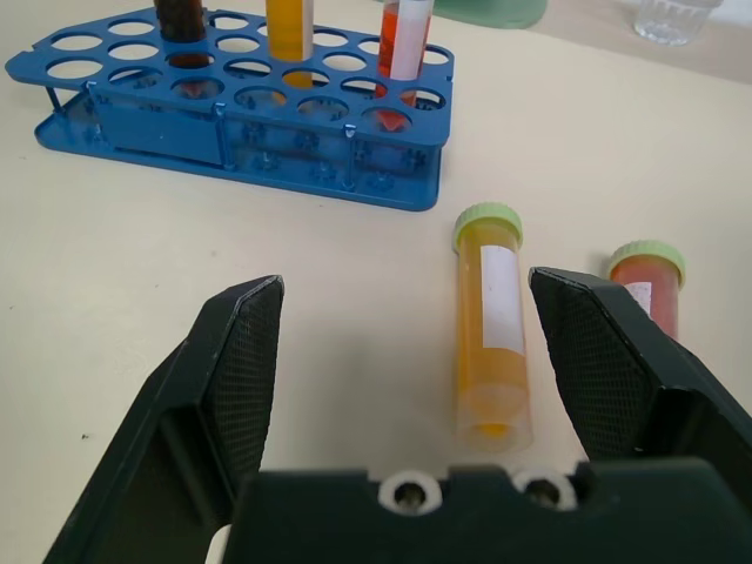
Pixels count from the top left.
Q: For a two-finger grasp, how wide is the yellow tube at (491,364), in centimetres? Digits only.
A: 2.7
